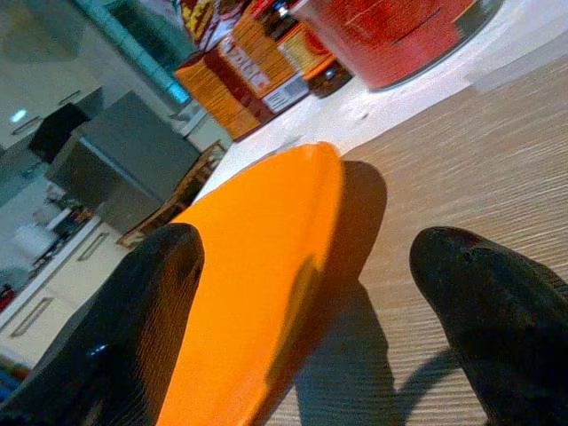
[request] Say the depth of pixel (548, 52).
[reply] ~15.3 centimetres
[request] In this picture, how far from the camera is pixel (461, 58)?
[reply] ~21.4 centimetres
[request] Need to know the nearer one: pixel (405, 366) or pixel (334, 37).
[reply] pixel (405, 366)
